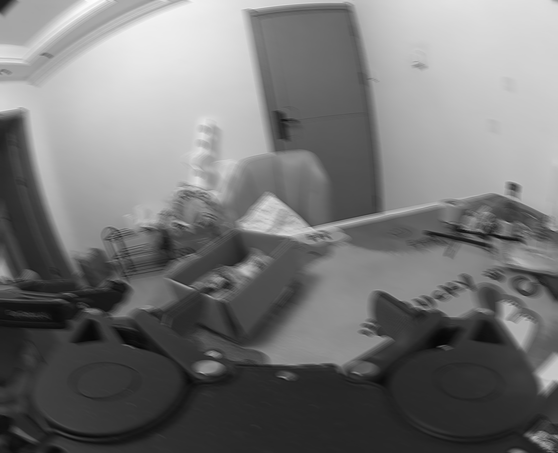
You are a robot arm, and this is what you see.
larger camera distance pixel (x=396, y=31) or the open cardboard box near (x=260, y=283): pixel (x=396, y=31)
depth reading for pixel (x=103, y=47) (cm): 156
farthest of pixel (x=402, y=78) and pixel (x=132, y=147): pixel (x=132, y=147)
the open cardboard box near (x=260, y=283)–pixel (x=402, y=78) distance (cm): 158
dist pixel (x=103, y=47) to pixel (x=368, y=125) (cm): 254
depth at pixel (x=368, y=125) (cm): 201
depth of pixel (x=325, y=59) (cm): 179
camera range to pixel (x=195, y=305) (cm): 11
